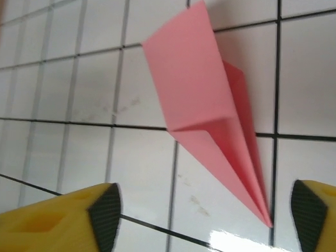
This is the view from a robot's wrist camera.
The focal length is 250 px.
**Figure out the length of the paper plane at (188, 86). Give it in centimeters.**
Probably 16.5 cm.

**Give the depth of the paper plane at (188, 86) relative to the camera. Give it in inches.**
9.1 in, roughly.

